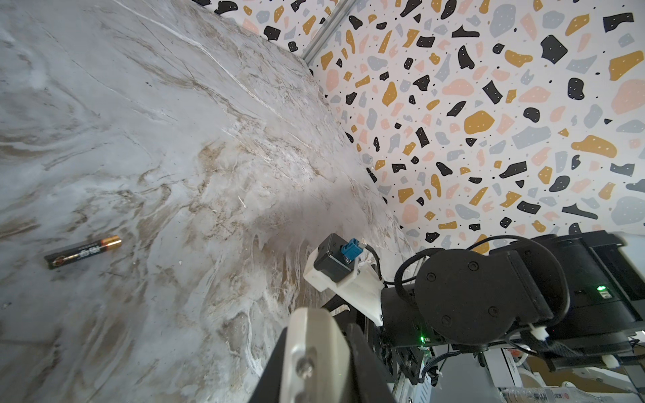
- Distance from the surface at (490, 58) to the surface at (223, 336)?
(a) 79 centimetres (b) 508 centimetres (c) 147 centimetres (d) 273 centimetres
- a
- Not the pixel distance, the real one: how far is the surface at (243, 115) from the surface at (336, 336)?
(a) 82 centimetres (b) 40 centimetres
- b
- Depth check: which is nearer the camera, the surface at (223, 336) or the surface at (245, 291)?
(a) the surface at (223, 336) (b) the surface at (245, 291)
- a
